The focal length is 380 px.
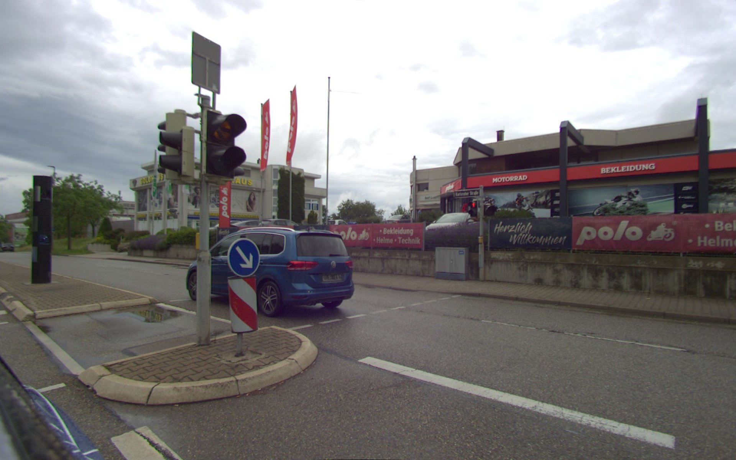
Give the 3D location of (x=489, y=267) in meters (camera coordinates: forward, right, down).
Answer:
(12.57, 4.19, 1.24)

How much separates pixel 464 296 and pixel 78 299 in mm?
9268

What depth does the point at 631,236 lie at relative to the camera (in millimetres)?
10277

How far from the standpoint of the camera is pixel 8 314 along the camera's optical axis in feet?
24.0

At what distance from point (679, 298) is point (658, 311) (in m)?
2.05

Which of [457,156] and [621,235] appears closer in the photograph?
[621,235]

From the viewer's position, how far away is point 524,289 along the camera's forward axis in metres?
10.9

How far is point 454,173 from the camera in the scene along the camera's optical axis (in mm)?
39643

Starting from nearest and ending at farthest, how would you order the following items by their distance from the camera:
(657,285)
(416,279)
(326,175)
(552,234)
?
(657,285) < (552,234) < (416,279) < (326,175)

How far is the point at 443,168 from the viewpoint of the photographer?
40.6 metres

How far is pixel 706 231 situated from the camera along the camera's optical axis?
933 cm

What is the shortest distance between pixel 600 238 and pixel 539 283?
2.07 meters

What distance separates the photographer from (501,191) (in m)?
29.2

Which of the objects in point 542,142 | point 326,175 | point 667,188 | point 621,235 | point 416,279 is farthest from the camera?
point 542,142

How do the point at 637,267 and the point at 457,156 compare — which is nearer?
the point at 637,267

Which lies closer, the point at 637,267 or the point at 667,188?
the point at 637,267

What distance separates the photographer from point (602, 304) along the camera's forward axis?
881cm

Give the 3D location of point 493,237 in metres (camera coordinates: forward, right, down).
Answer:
(12.74, 4.35, 0.30)

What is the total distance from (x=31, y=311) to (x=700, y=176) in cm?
2977

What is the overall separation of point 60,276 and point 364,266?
12.5 m

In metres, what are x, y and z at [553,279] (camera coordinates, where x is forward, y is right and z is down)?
(11.32, 5.67, 1.46)

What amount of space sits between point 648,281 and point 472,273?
4.78 m

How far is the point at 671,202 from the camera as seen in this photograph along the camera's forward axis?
2273 centimetres
